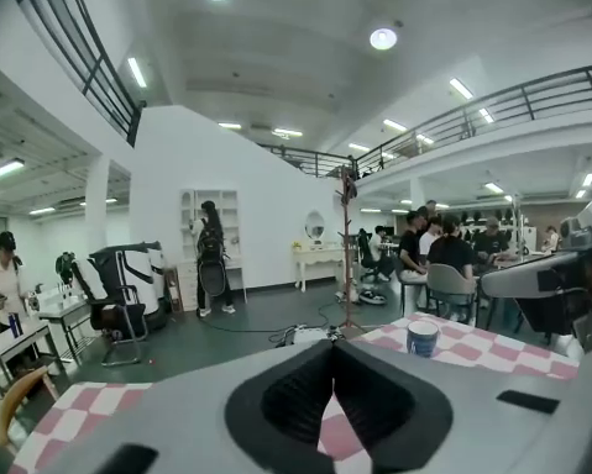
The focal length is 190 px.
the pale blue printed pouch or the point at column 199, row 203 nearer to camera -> This photo doesn't show any pale blue printed pouch.
is the camera less than 0.8 metres away from the mug
Yes or no? -> Yes
